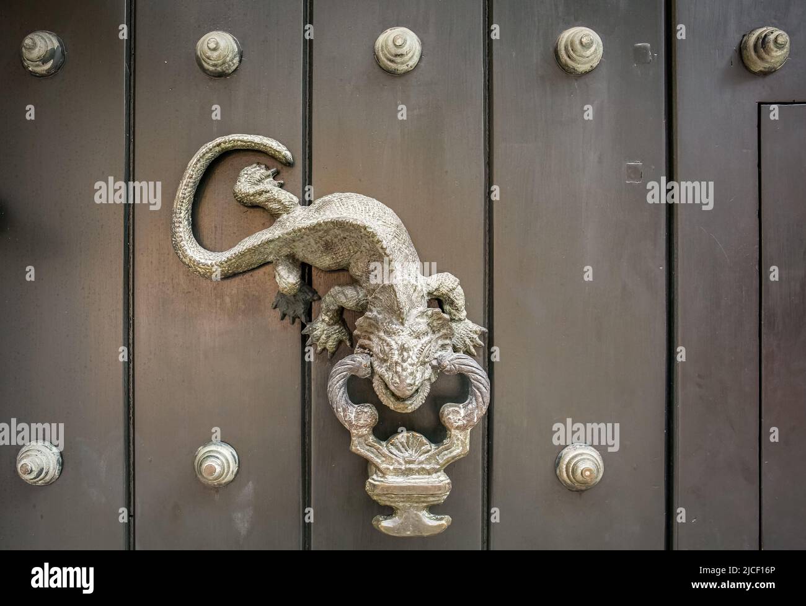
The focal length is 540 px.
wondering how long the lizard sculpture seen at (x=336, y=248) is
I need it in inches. about 11.4 inches
